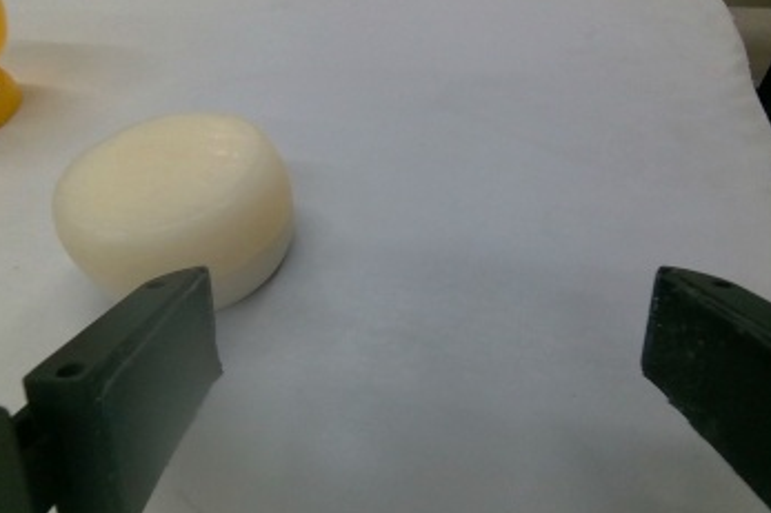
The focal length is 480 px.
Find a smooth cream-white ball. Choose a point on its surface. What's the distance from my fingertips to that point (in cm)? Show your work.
Where the fingertips would meet: pixel (424, 283), depth ≈ 11.2 cm
Smooth cream-white ball: pixel (172, 198), depth ≈ 13.1 cm
Forward = object depth - fingertip depth = 13.1 - 11.2 = 1.9 cm
Right of the fingertips ≈ -6.7 cm
Down from the fingertips ≈ -2.2 cm
Distance = sqrt(forward^2 + right^2 + down^2) = sqrt(1.9^2 + (-6.7)^2 + (-2.2)^2) = 7.3 cm
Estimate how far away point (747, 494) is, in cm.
10.8
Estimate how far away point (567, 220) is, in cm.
16.7
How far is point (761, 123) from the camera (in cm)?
20.0
